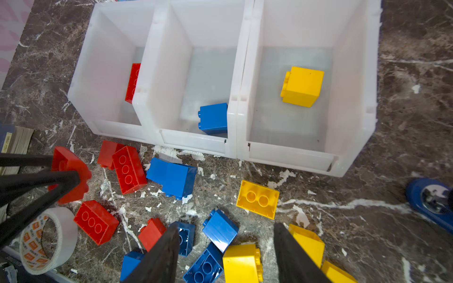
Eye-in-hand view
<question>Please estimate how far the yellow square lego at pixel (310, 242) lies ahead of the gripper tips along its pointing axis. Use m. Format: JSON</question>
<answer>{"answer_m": 0.04}</answer>
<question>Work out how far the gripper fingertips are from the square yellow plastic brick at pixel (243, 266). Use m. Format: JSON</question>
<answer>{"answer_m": 0.12}</answer>
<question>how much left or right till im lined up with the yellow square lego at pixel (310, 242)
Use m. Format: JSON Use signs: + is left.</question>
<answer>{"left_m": -0.09}</answer>
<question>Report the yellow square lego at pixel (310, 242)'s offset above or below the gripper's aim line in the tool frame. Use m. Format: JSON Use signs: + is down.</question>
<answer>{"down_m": 0.08}</answer>
